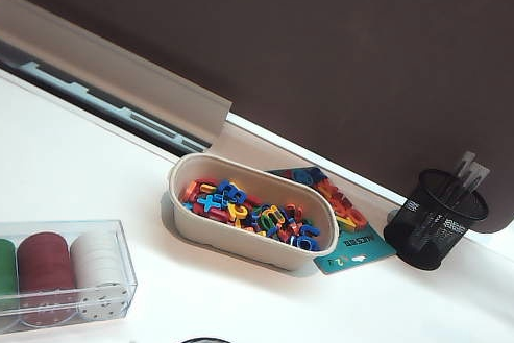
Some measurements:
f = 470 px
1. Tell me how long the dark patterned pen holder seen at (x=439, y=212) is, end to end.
113mm
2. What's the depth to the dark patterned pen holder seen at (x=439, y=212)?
564mm
